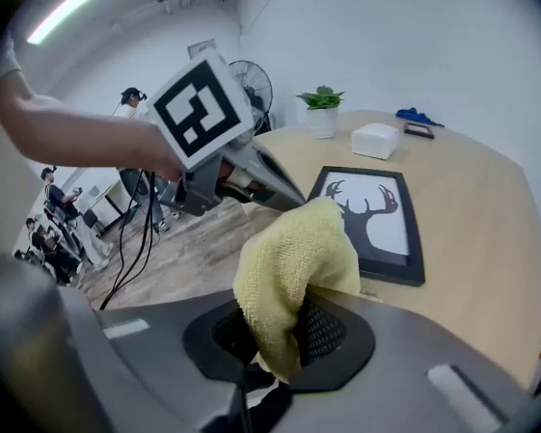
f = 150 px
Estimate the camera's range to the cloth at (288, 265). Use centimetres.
Maybe 7.5 centimetres.
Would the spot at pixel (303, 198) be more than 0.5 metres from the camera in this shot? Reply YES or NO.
NO
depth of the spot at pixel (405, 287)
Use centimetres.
9.8 centimetres from the camera.
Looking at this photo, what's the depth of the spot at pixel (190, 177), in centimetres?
I'd estimate 11.8 centimetres.
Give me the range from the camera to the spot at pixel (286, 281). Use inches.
It's 2.9 inches away.
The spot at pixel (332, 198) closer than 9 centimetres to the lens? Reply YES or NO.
NO
